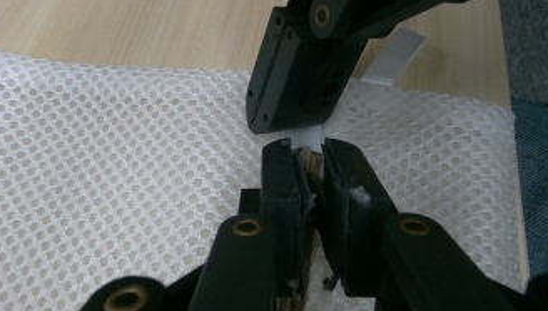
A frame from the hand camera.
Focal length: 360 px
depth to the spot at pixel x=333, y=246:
3.3 in
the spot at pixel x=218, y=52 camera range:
5.9 in
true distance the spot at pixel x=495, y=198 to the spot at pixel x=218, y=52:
4.5 in
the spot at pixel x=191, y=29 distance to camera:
6.1 in
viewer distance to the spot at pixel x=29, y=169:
5.0 in
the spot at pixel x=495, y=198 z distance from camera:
4.5 in
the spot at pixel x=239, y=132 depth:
5.0 in
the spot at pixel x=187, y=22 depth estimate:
6.1 in
